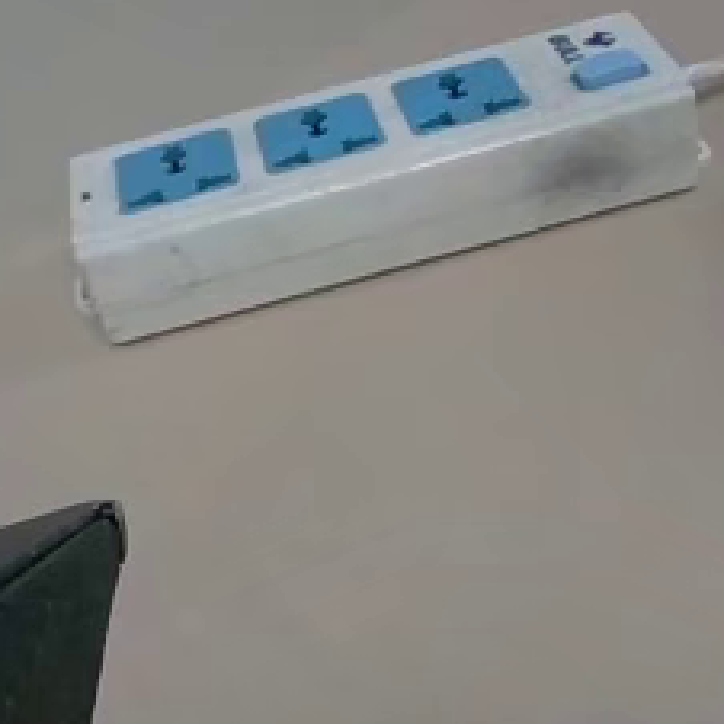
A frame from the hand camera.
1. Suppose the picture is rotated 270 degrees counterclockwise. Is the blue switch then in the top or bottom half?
Bottom.
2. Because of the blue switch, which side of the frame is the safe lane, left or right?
Left.
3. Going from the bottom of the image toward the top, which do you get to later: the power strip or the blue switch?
The blue switch.
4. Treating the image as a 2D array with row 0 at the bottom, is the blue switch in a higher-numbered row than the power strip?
Yes.
